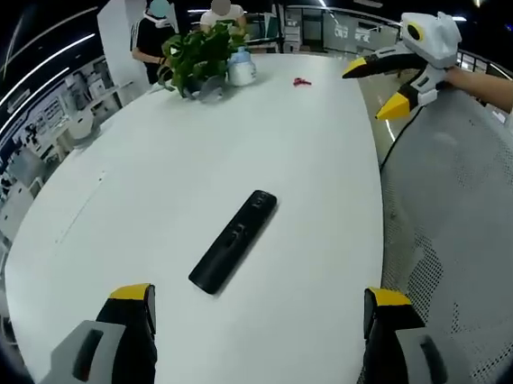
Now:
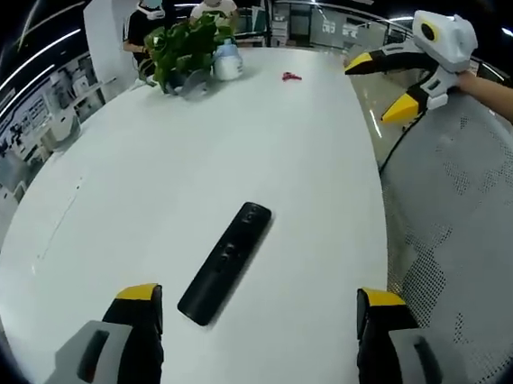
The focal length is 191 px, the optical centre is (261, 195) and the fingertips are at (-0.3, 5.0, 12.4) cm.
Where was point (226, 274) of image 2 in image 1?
[234, 250]
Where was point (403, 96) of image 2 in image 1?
[395, 95]
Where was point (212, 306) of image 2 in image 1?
[220, 278]
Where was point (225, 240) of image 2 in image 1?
[236, 221]
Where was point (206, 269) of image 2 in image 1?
[217, 244]
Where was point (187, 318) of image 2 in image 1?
[197, 287]
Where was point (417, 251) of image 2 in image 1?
[416, 242]
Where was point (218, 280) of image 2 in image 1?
[227, 255]
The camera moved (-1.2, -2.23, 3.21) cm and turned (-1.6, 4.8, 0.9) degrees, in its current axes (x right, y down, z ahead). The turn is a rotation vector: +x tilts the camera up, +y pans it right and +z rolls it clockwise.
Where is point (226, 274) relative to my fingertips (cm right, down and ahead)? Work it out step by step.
In image 1: (234, 250)
Lens distortion: too large to triangulate
Depth ≈ 17.6 cm
Right of the camera ≈ -3.5 cm
Down from the camera ≈ 7.9 cm
Offset = (right, down, depth) - fingertips = (-3.5, 7.9, 17.6) - (-0.3, 5.0, 12.4) = (-3.2, 2.9, 5.2) cm
Between the fingers? no
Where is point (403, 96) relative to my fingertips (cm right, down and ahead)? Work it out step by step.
In image 1: (395, 95)
Lens distortion: too large to triangulate
Depth ≈ 14.5 cm
Right of the camera ≈ 15.6 cm
Down from the camera ≈ -10.8 cm
Offset = (right, down, depth) - fingertips = (15.6, -10.8, 14.5) - (-0.3, 5.0, 12.4) = (15.9, -15.8, 2.1) cm
Between the fingers? no
